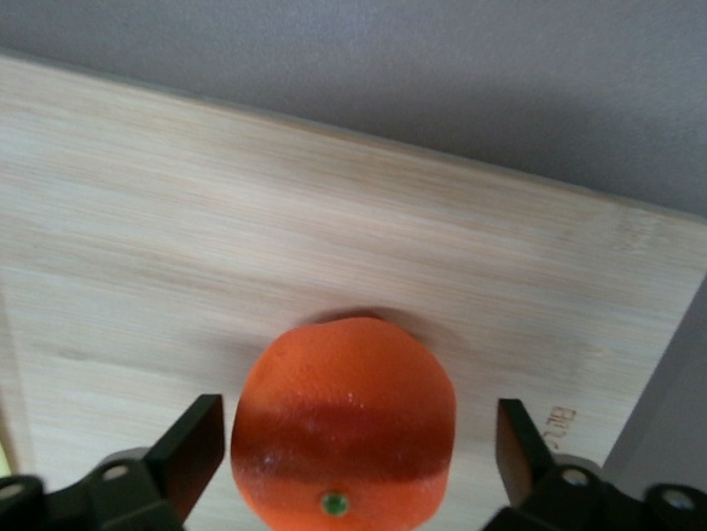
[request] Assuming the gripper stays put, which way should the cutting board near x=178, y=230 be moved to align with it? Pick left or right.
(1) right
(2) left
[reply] 1
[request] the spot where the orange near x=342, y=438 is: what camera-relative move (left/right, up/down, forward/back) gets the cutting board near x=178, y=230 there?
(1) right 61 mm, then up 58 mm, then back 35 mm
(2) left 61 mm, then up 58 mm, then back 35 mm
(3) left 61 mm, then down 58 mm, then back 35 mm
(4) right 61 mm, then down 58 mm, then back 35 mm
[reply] 4
